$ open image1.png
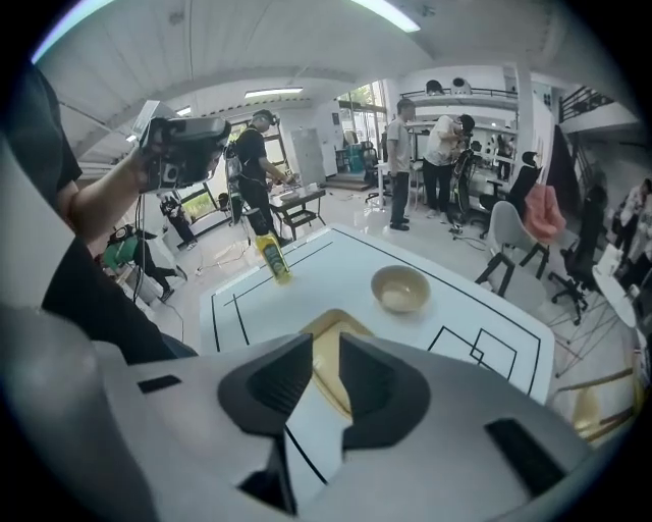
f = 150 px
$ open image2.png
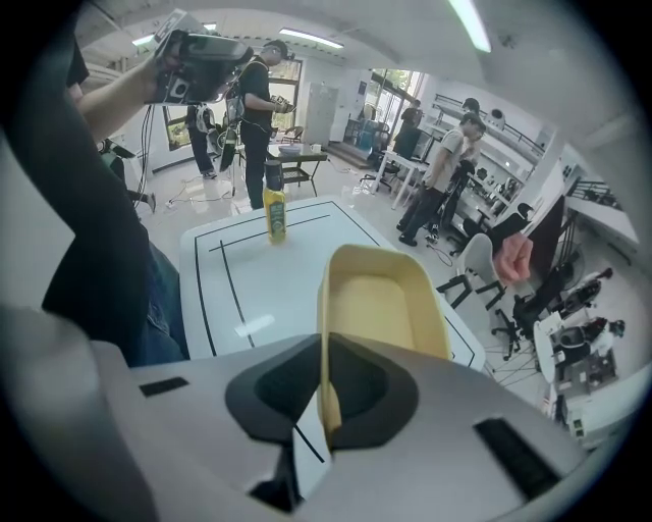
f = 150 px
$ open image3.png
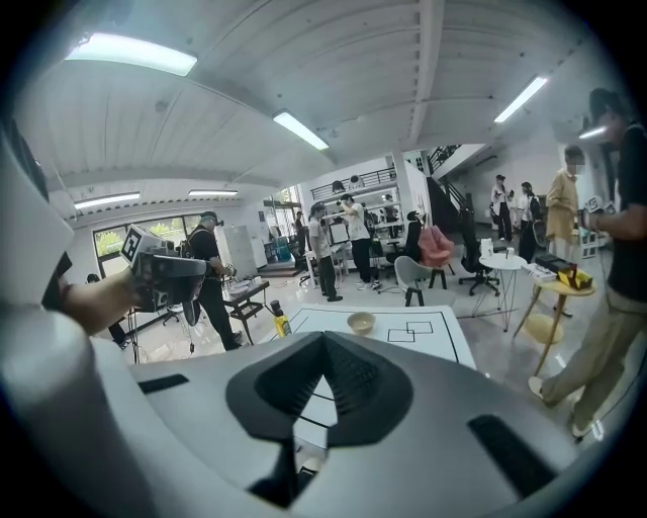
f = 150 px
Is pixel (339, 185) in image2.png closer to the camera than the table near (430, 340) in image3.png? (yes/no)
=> no
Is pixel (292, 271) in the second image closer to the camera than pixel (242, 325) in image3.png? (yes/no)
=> yes
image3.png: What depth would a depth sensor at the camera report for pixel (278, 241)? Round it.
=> approx. 5.9 m
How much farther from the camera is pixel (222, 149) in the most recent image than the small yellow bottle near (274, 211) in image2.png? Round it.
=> 1.6 m
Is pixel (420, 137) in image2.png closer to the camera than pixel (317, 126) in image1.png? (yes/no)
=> yes
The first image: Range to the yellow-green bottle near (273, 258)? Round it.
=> approx. 0.4 m
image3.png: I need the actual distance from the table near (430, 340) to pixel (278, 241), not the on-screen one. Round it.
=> approx. 5.9 m
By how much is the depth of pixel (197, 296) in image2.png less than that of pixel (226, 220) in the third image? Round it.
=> 4.2 m
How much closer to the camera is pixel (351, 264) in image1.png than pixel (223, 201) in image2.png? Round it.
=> 1.5 m
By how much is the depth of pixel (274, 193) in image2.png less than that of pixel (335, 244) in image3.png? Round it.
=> 3.0 m
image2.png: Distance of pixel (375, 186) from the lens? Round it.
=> approx. 2.5 m
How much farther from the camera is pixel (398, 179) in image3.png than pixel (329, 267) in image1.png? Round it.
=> 2.5 m
